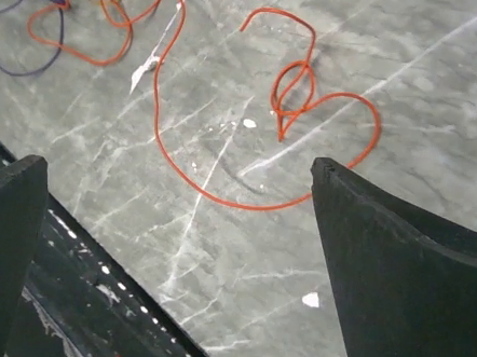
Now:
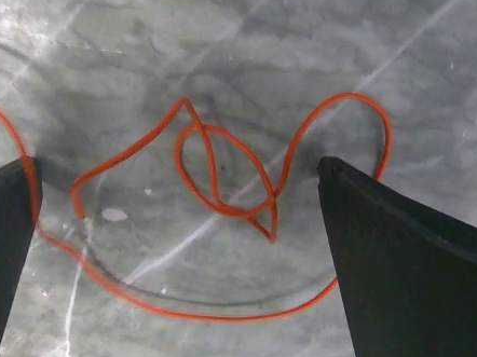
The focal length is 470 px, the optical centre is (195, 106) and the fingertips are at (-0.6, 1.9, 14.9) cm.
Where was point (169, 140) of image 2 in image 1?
[288, 82]
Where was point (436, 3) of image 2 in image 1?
[450, 27]
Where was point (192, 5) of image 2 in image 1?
[319, 13]
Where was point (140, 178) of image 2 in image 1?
[269, 103]
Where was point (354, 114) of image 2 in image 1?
[397, 86]
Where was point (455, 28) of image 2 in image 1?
[462, 43]
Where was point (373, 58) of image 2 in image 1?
[411, 53]
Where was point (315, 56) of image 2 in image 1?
[378, 47]
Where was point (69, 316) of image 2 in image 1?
[202, 190]
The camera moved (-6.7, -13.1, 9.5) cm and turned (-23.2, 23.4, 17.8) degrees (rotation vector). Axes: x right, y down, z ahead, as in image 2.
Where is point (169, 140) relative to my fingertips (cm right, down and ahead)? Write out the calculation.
In image 1: (288, 82)
Lens distortion: small
Corrected for the turn = (288, 82) rotated by (23.2, -23.4, -17.8) degrees = (46, -125)
Shift in y = -125 - 140 = -265 px
Pixels from centre = -125 - 106 = -231 px
Depth = (focal length * move down - pixels from centre * move ahead) / shift = (470 * (-13.1) - (-231) * 9.5) / (-265) = (-6157 - (-2194.5)) / (-265) = -3962.5 / (-265) = 15.0 cm
Right of the camera = (x - centre x) * depth / focal length = (169 - 195) * 15.0 / 470 = -0.8 cm
Down from the camera = (y - centre y) * depth / focal length = (140 - 106) * 15.0 / 470 = 1.1 cm
Offset = (right, down, depth) - fingertips = (-0.8, 1.1, 15.0) - (-0.6, 1.9, 14.9) = (-0.2, -0.8, 0.1) cm
Would closing now pinch that exact spot? maybe
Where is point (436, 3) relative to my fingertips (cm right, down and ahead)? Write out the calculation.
In image 1: (450, 27)
Lens distortion: small
Corrected for the turn = (450, 27) rotated by (23.2, -23.4, -17.8) degrees = (194, -225)
Shift in x = 194 - 436 = -242 px
Pixels from centre = 194 - 195 = -1 px
Depth = (focal length * move right - pixels from centre * move ahead) / shift = (470 * (-6.7) - (-1) * 9.5) / (-242) = (-3149 - (-9.5)) / (-242) = -3139.5 / (-242) = 13.0 cm
Right of the camera = (x - centre x) * depth / focal length = (436 - 195) * 13.0 / 470 = 6.7 cm
Down from the camera = (y - centre y) * depth / focal length = (3 - 106) * 13.0 / 470 = -2.8 cm
Offset = (right, down, depth) - fingertips = (6.7, -2.8, 13.0) - (-0.6, 1.9, 14.9) = (7.3, -4.7, -1.9) cm
Would closing now pinch that exact spot? no
